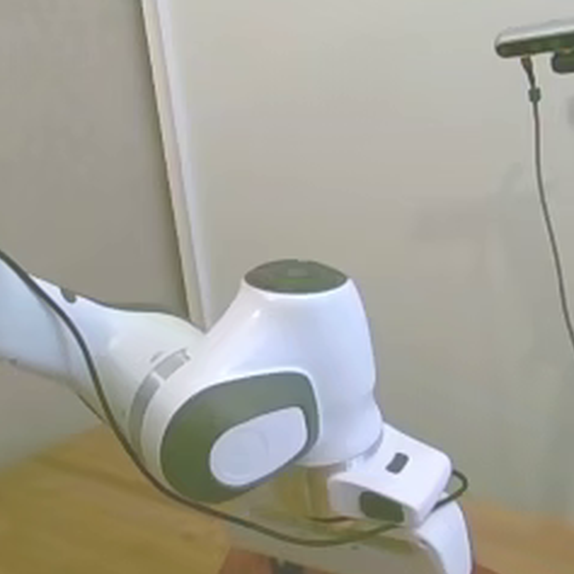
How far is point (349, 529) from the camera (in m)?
0.711
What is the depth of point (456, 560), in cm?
67.5
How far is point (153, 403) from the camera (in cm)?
60.8
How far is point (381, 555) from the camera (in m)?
0.703
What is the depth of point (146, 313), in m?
0.697
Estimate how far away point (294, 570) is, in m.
0.773
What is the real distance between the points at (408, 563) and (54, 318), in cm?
30.5
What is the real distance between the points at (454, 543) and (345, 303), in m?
0.191
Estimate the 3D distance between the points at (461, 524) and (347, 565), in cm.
9.6
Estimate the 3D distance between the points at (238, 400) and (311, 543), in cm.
19.8
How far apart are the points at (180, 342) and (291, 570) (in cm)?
24.1
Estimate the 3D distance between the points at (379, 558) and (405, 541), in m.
0.030
